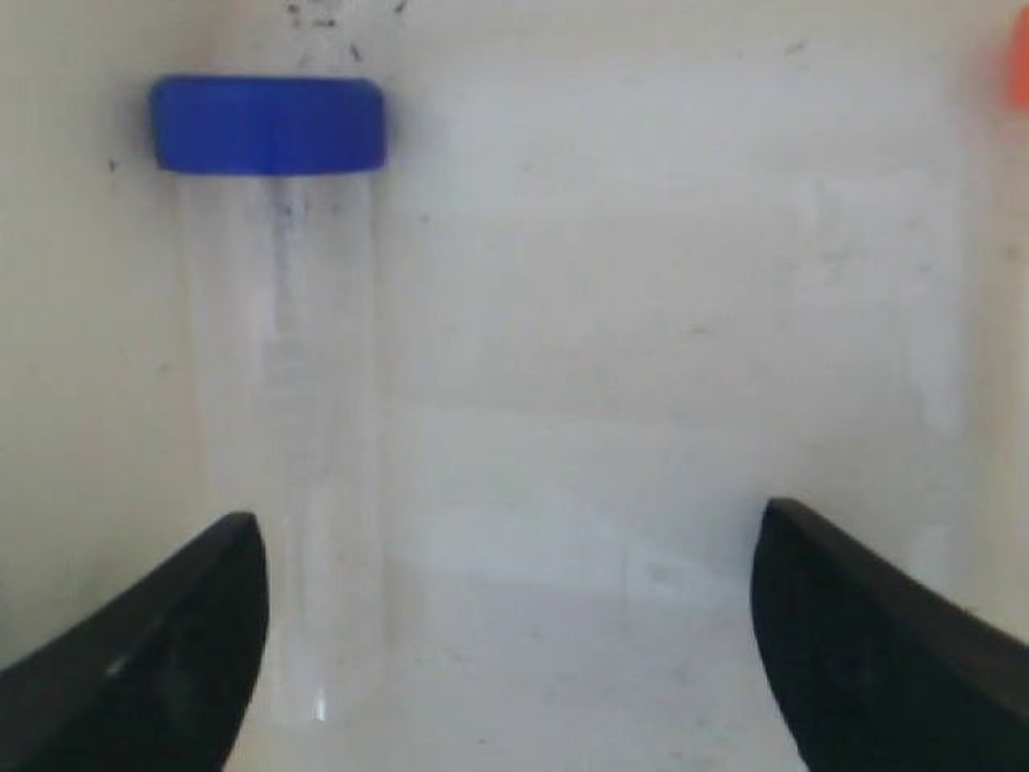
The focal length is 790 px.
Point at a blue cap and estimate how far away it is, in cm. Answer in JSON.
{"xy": [270, 126], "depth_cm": 11.3}
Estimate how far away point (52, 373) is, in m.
0.116
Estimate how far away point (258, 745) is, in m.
0.161
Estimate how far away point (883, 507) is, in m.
0.130
